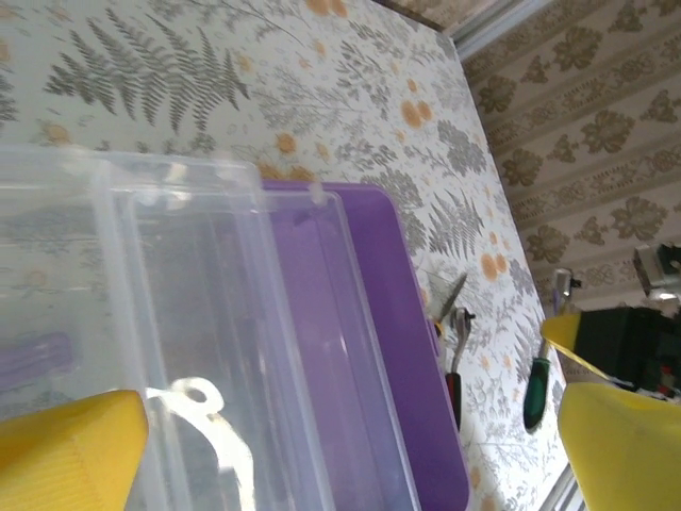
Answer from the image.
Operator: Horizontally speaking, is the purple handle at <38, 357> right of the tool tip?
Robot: no
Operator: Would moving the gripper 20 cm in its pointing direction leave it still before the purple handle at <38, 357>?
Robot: no
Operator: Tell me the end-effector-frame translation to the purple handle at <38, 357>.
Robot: 16.7 cm to the left, then 7.4 cm down, then 10.5 cm forward
